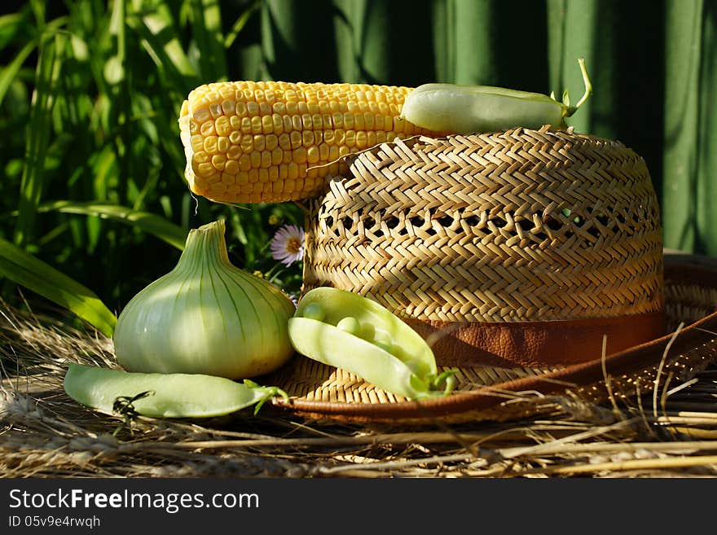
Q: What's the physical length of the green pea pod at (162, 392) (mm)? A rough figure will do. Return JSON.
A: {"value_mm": 98}
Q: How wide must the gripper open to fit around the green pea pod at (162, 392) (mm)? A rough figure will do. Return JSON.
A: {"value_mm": 19}
